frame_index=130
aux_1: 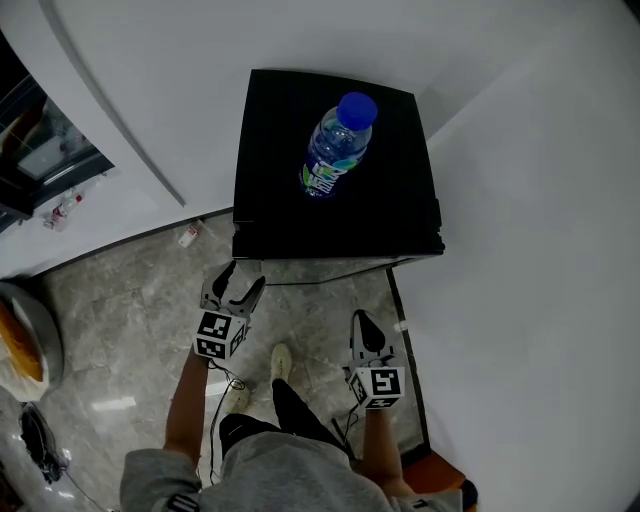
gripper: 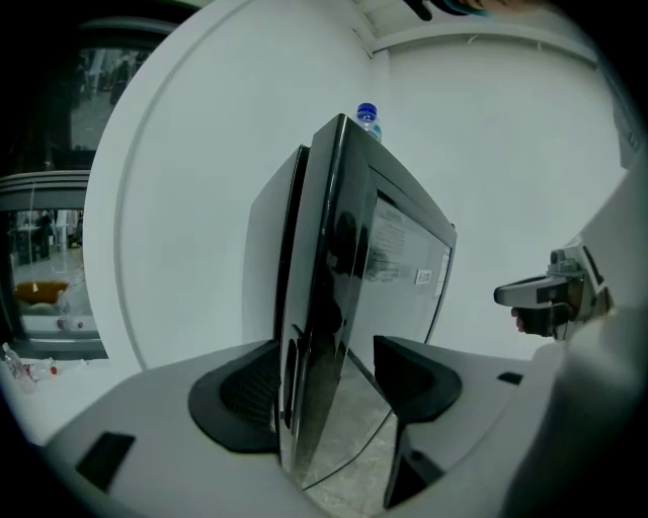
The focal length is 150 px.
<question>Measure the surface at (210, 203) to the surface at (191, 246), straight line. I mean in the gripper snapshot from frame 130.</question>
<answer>12.0 centimeters</answer>
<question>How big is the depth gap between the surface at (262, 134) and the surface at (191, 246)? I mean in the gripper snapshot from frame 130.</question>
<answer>5.6 centimeters</answer>
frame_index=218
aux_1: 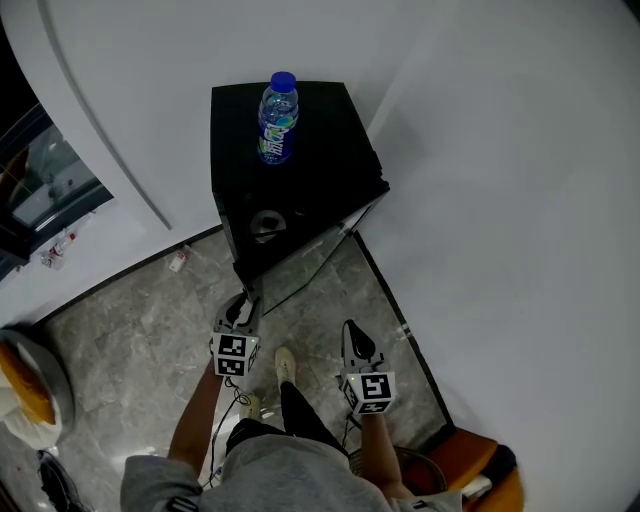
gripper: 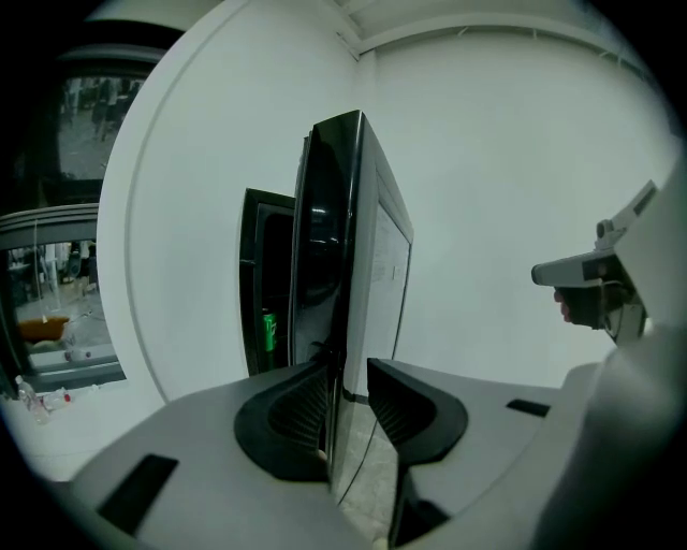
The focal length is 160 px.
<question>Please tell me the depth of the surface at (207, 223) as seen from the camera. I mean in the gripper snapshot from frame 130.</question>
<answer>33.3 centimeters</answer>
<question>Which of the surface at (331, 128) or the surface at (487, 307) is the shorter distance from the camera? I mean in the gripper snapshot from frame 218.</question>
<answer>the surface at (331, 128)</answer>
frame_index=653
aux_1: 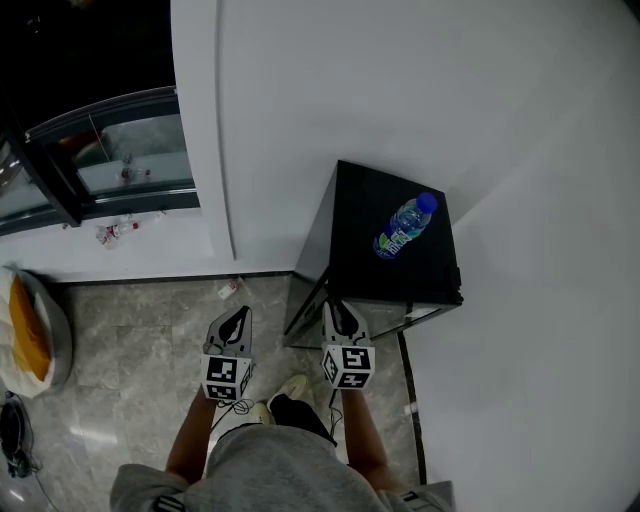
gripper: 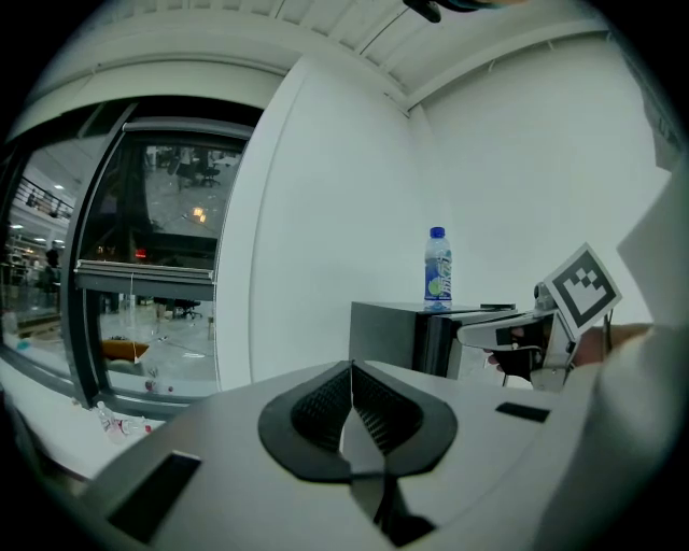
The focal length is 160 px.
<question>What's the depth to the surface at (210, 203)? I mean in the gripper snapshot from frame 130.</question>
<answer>32.8 centimeters</answer>
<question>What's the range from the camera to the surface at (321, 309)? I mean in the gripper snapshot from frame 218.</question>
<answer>10.2 centimeters</answer>
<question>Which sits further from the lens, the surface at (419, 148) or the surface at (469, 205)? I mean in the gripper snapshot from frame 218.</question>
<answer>the surface at (419, 148)</answer>
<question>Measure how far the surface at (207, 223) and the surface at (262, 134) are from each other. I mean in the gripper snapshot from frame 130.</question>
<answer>31.9 centimeters</answer>
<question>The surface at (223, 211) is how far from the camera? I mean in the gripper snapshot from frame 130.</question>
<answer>35.7 centimeters</answer>
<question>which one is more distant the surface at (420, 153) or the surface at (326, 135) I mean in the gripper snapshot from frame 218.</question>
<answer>the surface at (420, 153)</answer>
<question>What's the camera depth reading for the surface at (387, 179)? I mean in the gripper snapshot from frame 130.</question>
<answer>9.9 centimeters</answer>
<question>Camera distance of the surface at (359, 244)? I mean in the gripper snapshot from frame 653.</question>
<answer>64.6 centimeters</answer>
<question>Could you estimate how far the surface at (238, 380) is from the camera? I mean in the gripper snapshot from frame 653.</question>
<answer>38.2 centimeters</answer>
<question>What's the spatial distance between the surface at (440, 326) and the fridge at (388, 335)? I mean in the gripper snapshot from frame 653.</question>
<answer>13.6 centimeters</answer>
